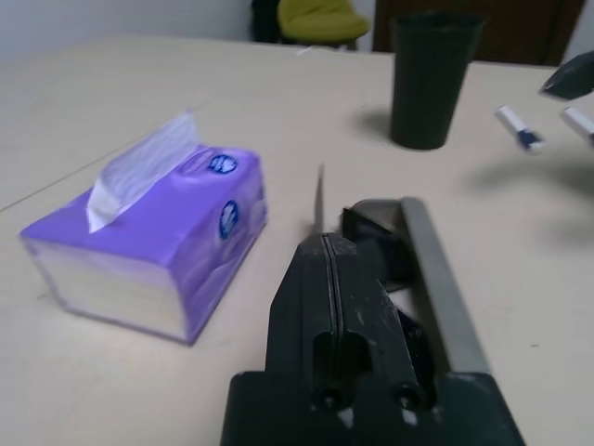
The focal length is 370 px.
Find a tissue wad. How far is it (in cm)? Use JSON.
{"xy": [153, 273], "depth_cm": 18.0}
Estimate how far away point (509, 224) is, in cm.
29.1
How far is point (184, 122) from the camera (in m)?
0.258
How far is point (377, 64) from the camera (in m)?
0.696
